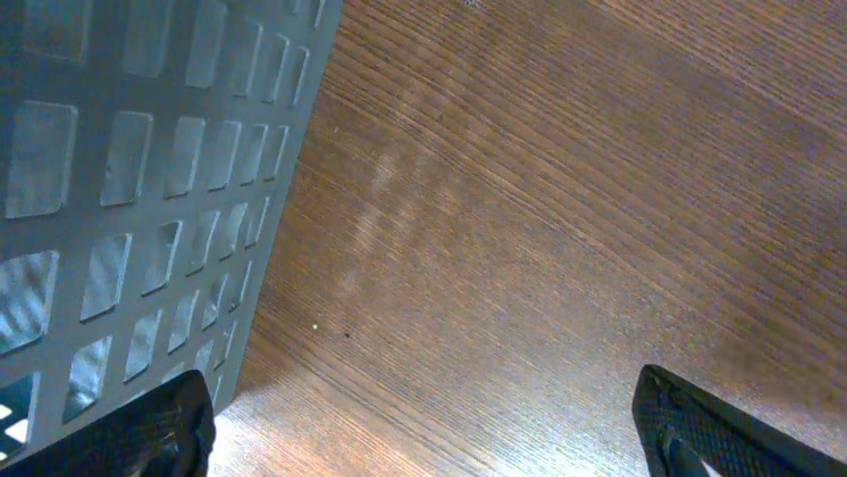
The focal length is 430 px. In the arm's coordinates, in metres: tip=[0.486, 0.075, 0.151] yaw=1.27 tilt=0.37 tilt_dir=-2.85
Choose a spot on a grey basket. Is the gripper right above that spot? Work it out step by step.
Grey basket: pixel (133, 172)
Where the gripper would land: (481, 259)
Error right in the image ≈ -0.084 m
Error up in the image ≈ 0.047 m
Image right, in the arm's axes = (cos(yaw), sin(yaw)) = (cos(1.27), sin(1.27)) = (0.296, 0.955)
Image up, in the arm's axes = (-sin(yaw), cos(yaw)) = (-0.955, 0.296)
Move = error right · image right + error up · image up = -0.084 · (0.296, 0.955) + 0.047 · (-0.955, 0.296) = (-0.070, -0.066) m
Target = tip + move = (0.486, 0.075) + (-0.070, -0.066) = (0.416, 0.009) m
Length of the move = √((-0.070)² + (-0.066)²) = 0.096 m
Lined up (within 0.02 m)? 0.096 ≥ 0.02, so no
